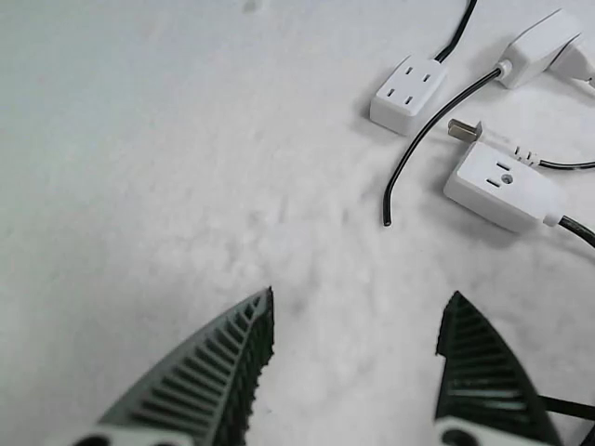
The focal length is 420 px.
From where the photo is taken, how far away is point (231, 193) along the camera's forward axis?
244 mm

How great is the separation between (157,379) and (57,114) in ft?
0.850

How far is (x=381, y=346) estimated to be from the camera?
19.7cm

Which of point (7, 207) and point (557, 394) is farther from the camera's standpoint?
point (7, 207)

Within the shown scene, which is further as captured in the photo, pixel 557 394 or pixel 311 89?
pixel 311 89

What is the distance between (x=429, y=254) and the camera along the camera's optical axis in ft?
0.714

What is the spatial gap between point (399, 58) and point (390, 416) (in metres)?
0.225

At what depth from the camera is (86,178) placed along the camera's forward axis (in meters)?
0.256

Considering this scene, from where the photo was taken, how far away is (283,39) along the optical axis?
12.00 inches

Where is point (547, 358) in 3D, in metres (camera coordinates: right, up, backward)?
(0.112, -0.061, -0.190)

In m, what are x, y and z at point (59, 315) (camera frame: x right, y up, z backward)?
(-0.121, -0.047, -0.215)

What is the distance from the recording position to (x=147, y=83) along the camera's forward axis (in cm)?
29.3

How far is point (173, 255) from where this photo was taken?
0.226m

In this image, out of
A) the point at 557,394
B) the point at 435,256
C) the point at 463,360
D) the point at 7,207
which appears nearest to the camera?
the point at 463,360

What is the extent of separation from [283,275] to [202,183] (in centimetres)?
7.7

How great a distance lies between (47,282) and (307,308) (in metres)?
0.139

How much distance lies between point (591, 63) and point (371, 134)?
0.138 m

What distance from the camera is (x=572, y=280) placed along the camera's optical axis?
8.13 inches

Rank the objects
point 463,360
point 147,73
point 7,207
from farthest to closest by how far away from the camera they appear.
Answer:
point 147,73 → point 7,207 → point 463,360

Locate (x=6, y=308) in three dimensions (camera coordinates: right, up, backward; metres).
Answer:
(-0.151, -0.044, -0.218)

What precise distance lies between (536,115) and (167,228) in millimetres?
230

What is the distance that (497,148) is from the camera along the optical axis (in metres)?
0.233

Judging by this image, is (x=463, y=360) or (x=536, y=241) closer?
(x=463, y=360)
